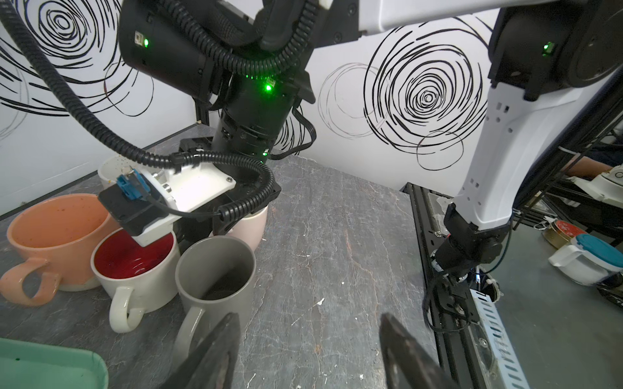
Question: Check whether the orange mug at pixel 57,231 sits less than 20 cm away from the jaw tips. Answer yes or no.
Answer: No

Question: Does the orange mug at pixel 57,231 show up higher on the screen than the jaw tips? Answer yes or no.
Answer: Yes

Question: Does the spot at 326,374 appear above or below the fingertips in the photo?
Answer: Below

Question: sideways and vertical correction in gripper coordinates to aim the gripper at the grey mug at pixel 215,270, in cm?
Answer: Left: 12.2 cm; down: 12.3 cm

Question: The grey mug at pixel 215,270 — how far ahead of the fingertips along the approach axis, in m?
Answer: 0.159 m

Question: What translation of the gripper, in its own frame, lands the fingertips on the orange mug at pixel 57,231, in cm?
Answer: Left: 32.8 cm; down: 7.7 cm; forward: 18.0 cm

